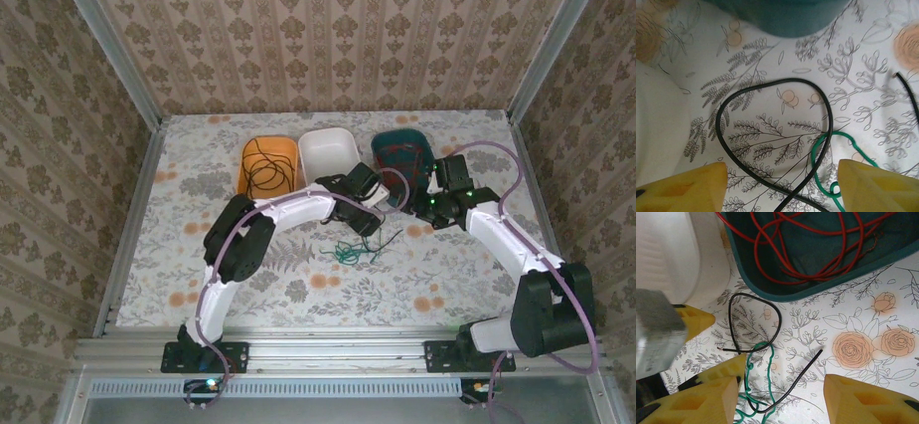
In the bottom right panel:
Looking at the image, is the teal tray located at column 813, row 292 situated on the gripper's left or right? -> right
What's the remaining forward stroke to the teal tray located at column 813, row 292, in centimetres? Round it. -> 5 cm
